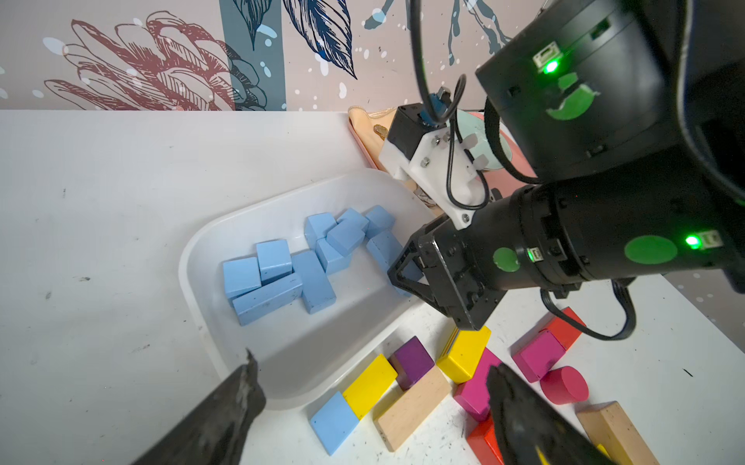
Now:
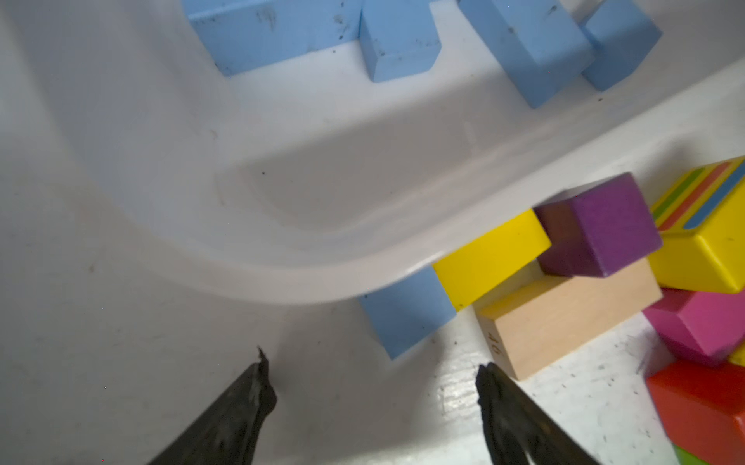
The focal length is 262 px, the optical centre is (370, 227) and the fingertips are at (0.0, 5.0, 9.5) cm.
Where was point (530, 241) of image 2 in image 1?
[388, 375]
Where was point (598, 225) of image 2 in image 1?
[407, 360]
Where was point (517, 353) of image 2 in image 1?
[390, 435]
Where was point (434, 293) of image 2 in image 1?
[345, 410]
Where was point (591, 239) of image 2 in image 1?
[405, 368]
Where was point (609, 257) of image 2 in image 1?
[413, 373]
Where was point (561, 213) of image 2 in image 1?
[395, 359]
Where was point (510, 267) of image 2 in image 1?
[381, 390]
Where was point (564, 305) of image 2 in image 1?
[408, 404]
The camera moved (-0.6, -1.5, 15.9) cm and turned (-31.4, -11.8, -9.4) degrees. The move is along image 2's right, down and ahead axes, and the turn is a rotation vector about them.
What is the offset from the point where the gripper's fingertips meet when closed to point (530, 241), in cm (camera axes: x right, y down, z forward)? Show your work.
Same point in image 1: (388, 375)
Lens distortion: small
Without the rotation = (388, 375) rotated by (31.4, 11.8, 9.4) degrees = (428, 225)
Parallax in x = 428 - 530 = -102 px
Pixels from centre = 428 - 370 = 58 px
Depth = (focal length * move right - pixels from centre * move ahead) / parallax = (262 * (-0.6) - 58 * 15.9) / (-102) = (-157.2 - 922.2) / (-102) = -1079.4 / (-102) = 10.6 cm
Right of the camera = (x - centre x) * depth / focal length = (530 - 370) * 10.6 / 262 = 6.5 cm
Down from the camera = (y - centre y) * depth / focal length = (241 - 227) * 10.6 / 262 = 0.6 cm
Offset = (right, down, depth) - fingertips = (6.5, 0.6, 10.6) - (0.0, 5.0, 9.5) = (6.5, -4.4, 1.1) cm
Between the fingers? no
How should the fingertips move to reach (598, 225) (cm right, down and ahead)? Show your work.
Same point in image 1: (407, 360)
Lens distortion: small
Without the rotation = (407, 360) rotated by (31.4, 11.8, 9.4) degrees = (448, 217)
Parallax in x = 448 - 598 = -150 px
Pixels from centre = 448 - 370 = 78 px
Depth = (focal length * move right - pixels from centre * move ahead) / parallax = (262 * (-0.6) - 78 * 15.9) / (-150) = (-157.2 - 1240.2) / (-150) = -1397.4 / (-150) = 9.3 cm
Right of the camera = (x - centre x) * depth / focal length = (598 - 370) * 9.3 / 262 = 8.1 cm
Down from the camera = (y - centre y) * depth / focal length = (225 - 227) * 9.3 / 262 = -0.1 cm
Offset = (right, down, depth) - fingertips = (8.1, -0.1, 9.3) - (0.0, 5.0, 9.5) = (8.1, -5.1, -0.2) cm
Between the fingers? no
